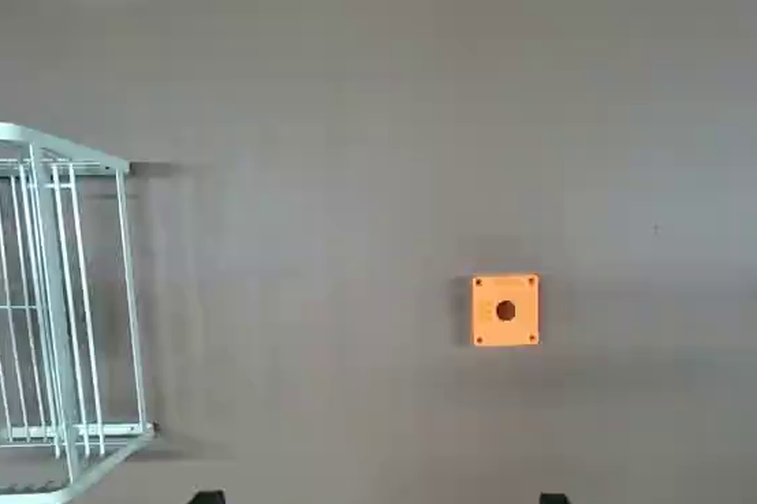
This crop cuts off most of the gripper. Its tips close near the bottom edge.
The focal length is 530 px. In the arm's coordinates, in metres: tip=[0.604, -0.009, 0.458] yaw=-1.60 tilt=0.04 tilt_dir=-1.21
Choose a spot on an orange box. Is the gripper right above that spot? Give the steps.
Orange box: pixel (503, 298)
Spot straight below the gripper: (397, 329)
Offset right in the picture ~ 0.116 m
Offset up in the picture ~ 0.037 m
Picture right, in the arm's axes = (cos(yaw), sin(yaw)) = (cos(-1.60), sin(-1.60)) = (-0.029, -1.000)
Picture up, in the arm's axes = (-sin(yaw), cos(yaw)) = (1.000, -0.029)
Move = offset right * picture right + offset up * picture up = 0.116 * (-0.029, -1.000) + 0.037 * (1.000, -0.029) = (0.034, -0.117) m
Target = tip + move = (0.604, -0.009) + (0.034, -0.117) = (0.638, -0.126) m
Length of the move = sqrt(0.034**2 + (-0.117)**2) = 0.122 m
Lined up (within 0.02 m)? 0.122 >= 0.02, so no
